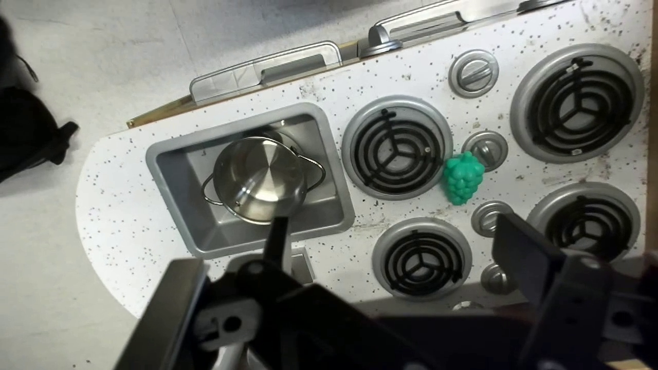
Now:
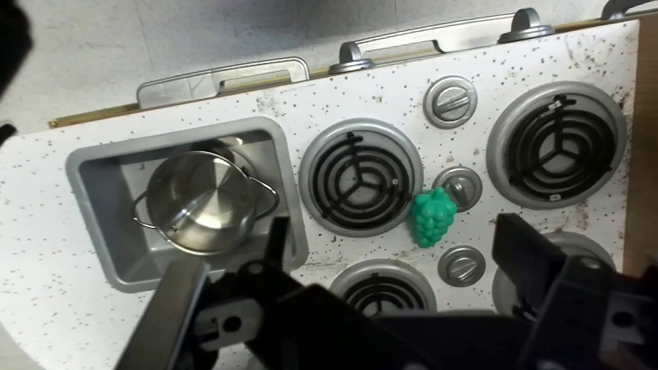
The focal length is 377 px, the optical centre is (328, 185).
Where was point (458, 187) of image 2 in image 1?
[485, 149]
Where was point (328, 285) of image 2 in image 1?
[373, 245]
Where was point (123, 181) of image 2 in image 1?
[189, 167]
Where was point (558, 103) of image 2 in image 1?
[575, 65]
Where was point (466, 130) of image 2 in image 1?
[490, 97]
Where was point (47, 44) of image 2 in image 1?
[95, 45]
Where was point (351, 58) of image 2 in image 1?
[380, 41]
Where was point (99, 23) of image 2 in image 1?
[138, 20]
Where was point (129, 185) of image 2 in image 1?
[194, 170]
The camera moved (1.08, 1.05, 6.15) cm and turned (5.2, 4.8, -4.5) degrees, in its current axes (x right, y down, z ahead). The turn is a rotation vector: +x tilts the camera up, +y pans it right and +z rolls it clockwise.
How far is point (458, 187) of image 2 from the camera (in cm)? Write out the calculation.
Same point in image 1: (485, 149)
Lens distortion: small
Without the rotation = (485, 149) rotated by (-5.2, -4.8, 4.5) degrees = (450, 195)
Parallax in x = 450 − 458 = -8 px, too small to triangulate
Depth by eye ≈ 39.4 cm
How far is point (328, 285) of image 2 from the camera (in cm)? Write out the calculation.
Same point in image 1: (373, 245)
Lens distortion: small
Without the rotation = (373, 245) rotated by (-5.2, -4.8, 4.5) degrees = (336, 282)
Parallax in x = 336 − 328 = 8 px, too small to triangulate
Depth by eye ≈ 46.0 cm
